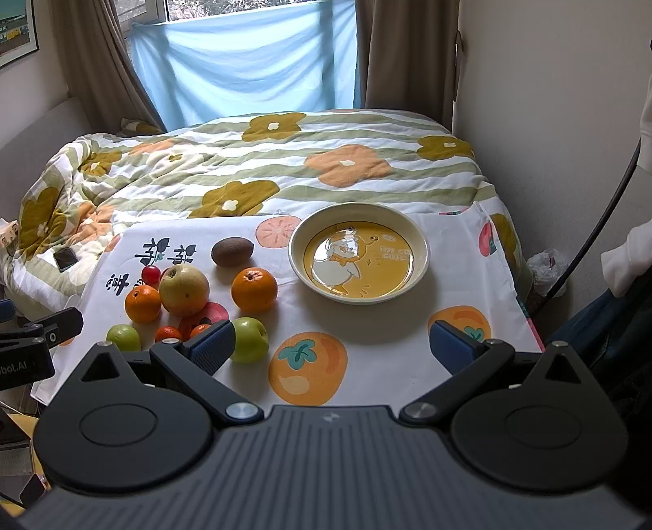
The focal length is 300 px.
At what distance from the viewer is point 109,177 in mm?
1027

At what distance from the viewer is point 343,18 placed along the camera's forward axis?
127.0cm

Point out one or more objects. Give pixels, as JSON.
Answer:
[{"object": "black cable", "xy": [603, 220]}]

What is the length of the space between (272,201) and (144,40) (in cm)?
144.8

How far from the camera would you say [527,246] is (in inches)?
37.49

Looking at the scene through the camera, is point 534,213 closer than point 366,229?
No

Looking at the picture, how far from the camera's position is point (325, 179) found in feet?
3.11

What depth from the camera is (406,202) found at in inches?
33.79

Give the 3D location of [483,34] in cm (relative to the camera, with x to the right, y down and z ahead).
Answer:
(65.9, -93.2, 92.9)

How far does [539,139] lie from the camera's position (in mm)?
792

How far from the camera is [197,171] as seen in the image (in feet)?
3.48

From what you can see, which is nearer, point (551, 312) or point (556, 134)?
point (556, 134)

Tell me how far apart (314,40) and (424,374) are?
5.436 ft

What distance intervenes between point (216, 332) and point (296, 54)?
1710 mm

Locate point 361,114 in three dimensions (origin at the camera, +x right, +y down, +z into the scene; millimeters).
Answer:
(140, -618, 1265)

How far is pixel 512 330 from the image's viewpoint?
1.002 feet

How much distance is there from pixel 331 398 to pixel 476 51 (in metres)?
1.44

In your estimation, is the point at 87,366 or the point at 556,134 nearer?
the point at 87,366
